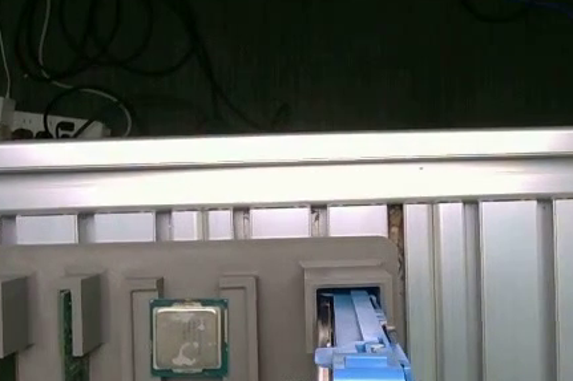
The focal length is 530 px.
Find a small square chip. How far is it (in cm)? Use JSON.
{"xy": [188, 327], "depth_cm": 24.8}
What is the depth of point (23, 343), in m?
0.248
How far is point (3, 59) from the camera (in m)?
1.071
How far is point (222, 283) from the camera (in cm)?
25.1
